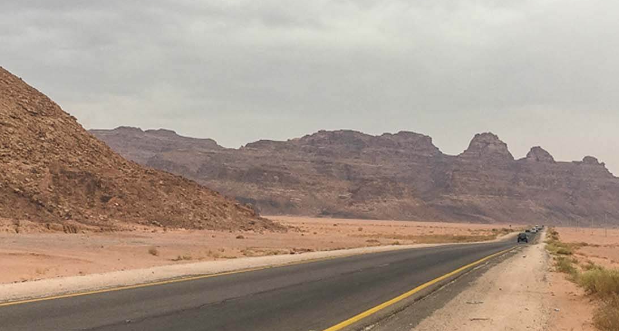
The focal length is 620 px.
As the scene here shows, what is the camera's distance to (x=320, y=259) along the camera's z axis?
1136 inches

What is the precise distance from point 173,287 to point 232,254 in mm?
17163

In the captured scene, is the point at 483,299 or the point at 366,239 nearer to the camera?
the point at 483,299

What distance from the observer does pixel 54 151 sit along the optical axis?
56115mm

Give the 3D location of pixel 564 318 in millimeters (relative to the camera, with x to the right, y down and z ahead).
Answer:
(5157, 3121, 12398)

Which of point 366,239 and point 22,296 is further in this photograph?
point 366,239

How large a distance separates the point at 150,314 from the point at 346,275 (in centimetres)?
1023

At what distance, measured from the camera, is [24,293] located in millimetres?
12923

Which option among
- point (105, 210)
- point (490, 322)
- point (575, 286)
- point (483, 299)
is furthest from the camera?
point (105, 210)

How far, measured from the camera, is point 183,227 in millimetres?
57041

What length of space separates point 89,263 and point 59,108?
154 feet

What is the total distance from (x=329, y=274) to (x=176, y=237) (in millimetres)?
29015

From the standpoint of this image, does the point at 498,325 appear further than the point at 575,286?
No

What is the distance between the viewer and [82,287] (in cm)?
1433

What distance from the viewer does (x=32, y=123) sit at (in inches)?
2306

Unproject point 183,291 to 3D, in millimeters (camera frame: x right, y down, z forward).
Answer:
(-2934, 2943, 14211)

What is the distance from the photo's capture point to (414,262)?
89.2 feet

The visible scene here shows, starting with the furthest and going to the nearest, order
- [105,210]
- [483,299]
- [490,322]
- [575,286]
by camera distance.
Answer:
1. [105,210]
2. [575,286]
3. [483,299]
4. [490,322]

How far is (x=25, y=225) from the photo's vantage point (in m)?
42.7

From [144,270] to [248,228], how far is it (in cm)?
4561

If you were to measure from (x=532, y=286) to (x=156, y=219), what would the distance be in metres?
42.5

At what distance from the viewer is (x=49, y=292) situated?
13268 millimetres

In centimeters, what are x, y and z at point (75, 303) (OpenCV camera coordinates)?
(-445, 264, 1156)
